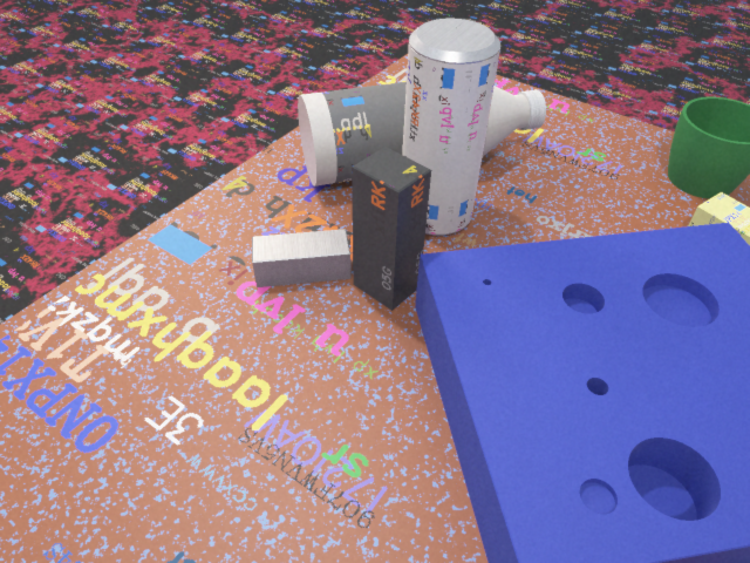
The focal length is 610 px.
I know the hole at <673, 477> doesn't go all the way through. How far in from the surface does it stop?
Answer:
~0.025 m.
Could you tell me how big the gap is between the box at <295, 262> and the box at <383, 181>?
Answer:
~0.005 m.
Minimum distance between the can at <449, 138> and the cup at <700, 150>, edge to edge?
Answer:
~0.160 m.
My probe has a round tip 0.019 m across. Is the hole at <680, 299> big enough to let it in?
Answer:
Yes.
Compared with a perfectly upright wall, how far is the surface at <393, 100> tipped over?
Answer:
~71°.
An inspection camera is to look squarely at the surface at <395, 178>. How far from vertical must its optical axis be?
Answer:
~0°.
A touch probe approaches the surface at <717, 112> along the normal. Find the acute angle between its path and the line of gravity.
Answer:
~87°.
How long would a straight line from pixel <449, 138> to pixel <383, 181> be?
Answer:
~0.073 m.
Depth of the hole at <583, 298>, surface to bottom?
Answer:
~0.012 m.
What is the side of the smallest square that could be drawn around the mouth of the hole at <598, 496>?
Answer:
~0.015 m.
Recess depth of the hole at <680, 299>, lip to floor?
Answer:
~0.010 m.
